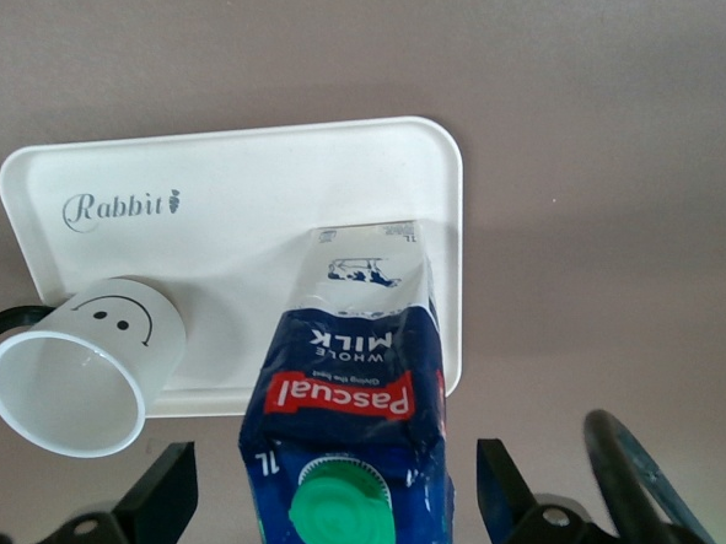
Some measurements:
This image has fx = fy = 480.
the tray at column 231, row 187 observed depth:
317 mm
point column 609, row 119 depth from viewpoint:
293 mm
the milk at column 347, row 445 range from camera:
154 mm
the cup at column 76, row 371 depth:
320 mm
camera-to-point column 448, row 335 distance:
350 mm
